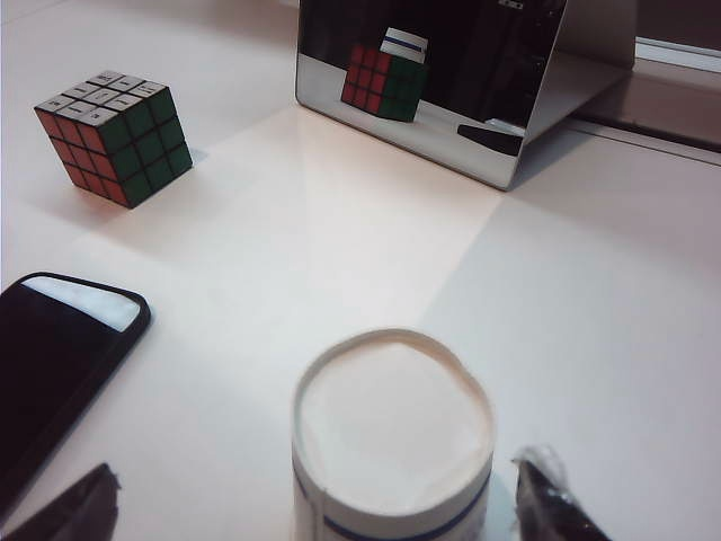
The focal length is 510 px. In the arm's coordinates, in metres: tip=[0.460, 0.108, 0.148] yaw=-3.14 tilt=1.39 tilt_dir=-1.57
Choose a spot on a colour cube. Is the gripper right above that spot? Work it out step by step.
Colour cube: pixel (114, 129)
Where the gripper would land: (330, 539)
Gap right in the picture: about -0.142 m
Gap up in the picture: about 0.226 m
Picture right, in the arm's axes = (cos(yaw), sin(yaw)) = (cos(-3.14), sin(-3.14)) = (-1.000, -0.002)
Picture up, in the arm's axes = (-sin(yaw), cos(yaw)) = (0.002, -1.000)
Move = gap right * picture right + gap up * picture up = -0.142 * (-1.000, -0.002) + 0.226 * (0.002, -1.000) = (0.142, -0.226) m
Target = tip + move = (0.460, 0.108) + (0.142, -0.226) = (0.602, -0.118) m
Distance to move = sqrt(0.142^2 + (-0.226)^2) = 0.267 m
Lined up (within 0.02 m)? 0.267 >= 0.02, so no
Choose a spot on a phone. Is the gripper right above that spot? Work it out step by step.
Phone: pixel (69, 329)
Where the gripper would land: (330, 539)
Gap right in the picture: about -0.138 m
Gap up in the picture: about 0.115 m
Picture right, in the arm's axes = (cos(yaw), sin(yaw)) = (cos(-3.14), sin(-3.14)) = (-1.000, -0.002)
Picture up, in the arm's axes = (-sin(yaw), cos(yaw)) = (0.002, -1.000)
Move = gap right * picture right + gap up * picture up = -0.138 * (-1.000, -0.002) + 0.115 * (0.002, -1.000) = (0.138, -0.115) m
Target = tip + move = (0.460, 0.108) + (0.138, -0.115) = (0.598, -0.007) m
Distance to move = sqrt(0.138^2 + (-0.115)^2) = 0.180 m
Lined up (within 0.02 m)? 0.180 >= 0.02, so no
